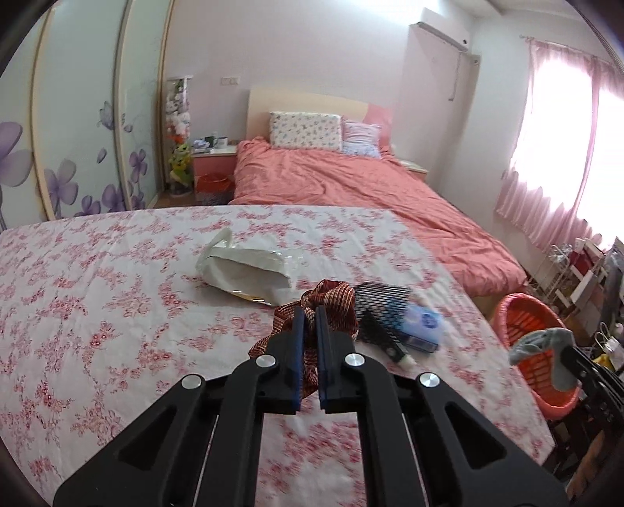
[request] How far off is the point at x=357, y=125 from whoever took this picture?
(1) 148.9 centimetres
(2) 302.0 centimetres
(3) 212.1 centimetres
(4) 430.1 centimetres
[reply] (3)
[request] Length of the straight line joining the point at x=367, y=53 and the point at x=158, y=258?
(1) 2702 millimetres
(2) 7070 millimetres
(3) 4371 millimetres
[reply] (1)
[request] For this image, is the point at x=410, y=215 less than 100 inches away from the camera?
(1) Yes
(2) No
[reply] (1)
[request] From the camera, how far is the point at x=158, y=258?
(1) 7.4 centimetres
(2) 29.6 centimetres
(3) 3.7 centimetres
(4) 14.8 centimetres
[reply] (2)
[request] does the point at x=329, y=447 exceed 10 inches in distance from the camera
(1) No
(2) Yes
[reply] (1)
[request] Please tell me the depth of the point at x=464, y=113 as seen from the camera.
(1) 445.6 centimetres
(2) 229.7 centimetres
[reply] (2)
